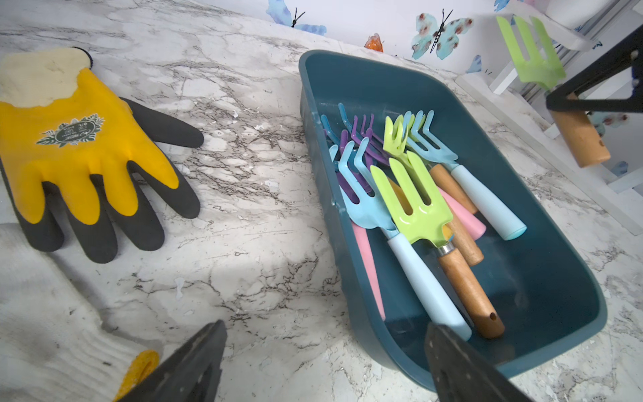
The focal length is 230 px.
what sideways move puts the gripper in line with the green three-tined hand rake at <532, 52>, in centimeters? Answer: right: 25.0 cm
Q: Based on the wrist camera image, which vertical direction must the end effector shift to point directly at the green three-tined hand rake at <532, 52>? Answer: up
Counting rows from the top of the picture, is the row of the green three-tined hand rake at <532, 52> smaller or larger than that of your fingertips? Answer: smaller
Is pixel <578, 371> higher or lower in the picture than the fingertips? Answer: lower
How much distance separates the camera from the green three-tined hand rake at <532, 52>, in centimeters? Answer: 27.0 cm
